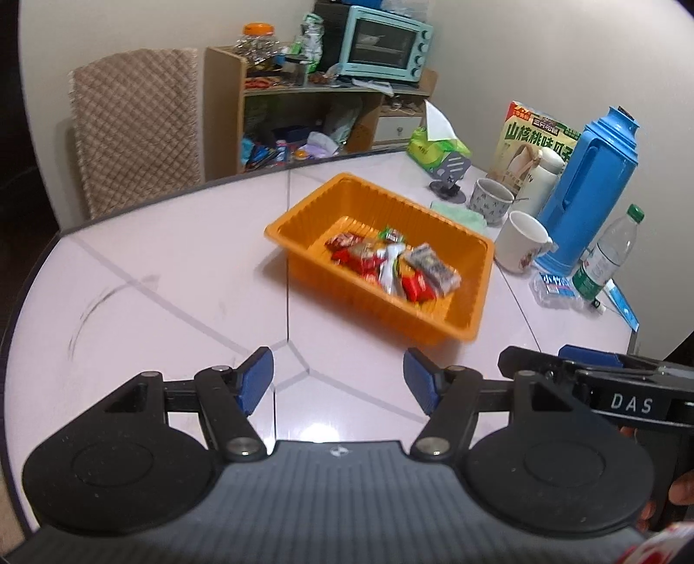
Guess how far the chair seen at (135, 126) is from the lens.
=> The chair seen at (135, 126) appears at a camera distance of 81.7 cm.
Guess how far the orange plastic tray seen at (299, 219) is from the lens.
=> The orange plastic tray seen at (299, 219) appears at a camera distance of 43.0 cm.
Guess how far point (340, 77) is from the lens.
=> Point (340, 77) appears at a camera distance of 108.5 cm.
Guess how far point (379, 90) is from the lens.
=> Point (379, 90) appears at a camera distance of 109.5 cm.
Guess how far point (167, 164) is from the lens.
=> Point (167, 164) appears at a camera distance of 97.0 cm.
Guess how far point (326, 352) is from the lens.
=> Point (326, 352) appears at a camera distance of 36.3 cm.
